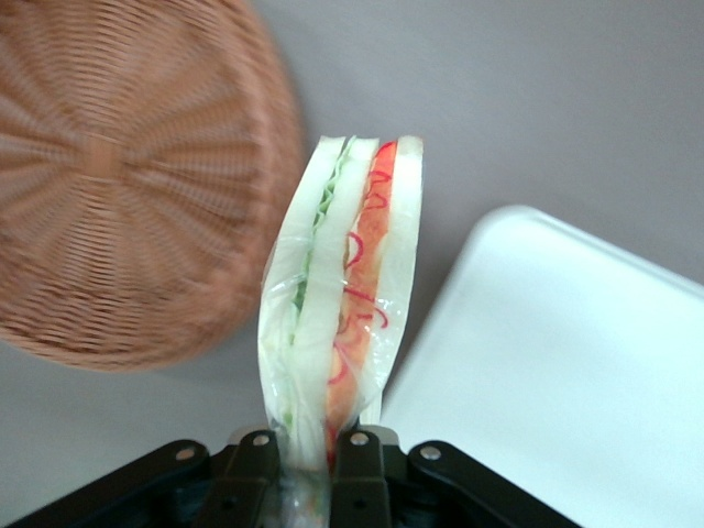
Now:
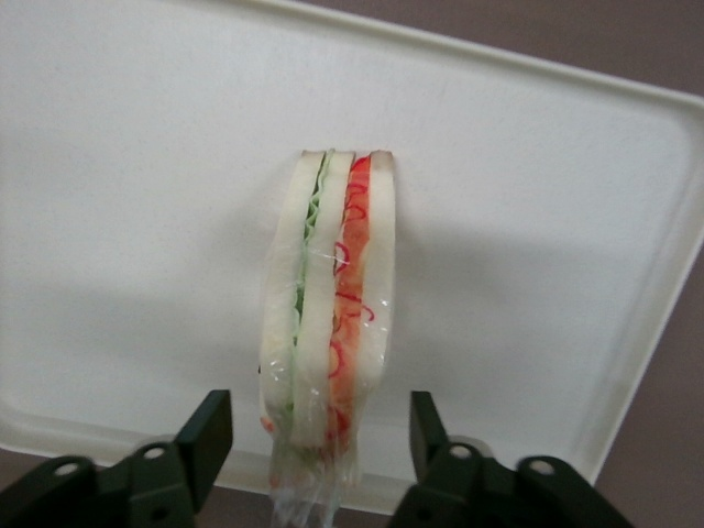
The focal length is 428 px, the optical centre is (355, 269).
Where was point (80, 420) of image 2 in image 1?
hidden
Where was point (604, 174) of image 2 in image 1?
out of view
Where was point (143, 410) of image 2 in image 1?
hidden
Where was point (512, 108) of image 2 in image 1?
out of view
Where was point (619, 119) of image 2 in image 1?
out of view
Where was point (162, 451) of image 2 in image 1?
on the gripper
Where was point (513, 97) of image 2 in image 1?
out of view
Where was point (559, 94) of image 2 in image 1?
out of view
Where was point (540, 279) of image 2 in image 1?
out of view
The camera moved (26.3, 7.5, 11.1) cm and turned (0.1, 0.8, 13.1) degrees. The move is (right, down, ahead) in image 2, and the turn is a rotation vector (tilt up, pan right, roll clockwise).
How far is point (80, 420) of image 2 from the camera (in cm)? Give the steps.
In image 1: hidden, so can't triangulate
Estimated depth ≈ 25.9 cm
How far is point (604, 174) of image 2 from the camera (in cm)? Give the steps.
In image 1: out of view, so can't triangulate
Estimated depth ≈ 22.1 cm
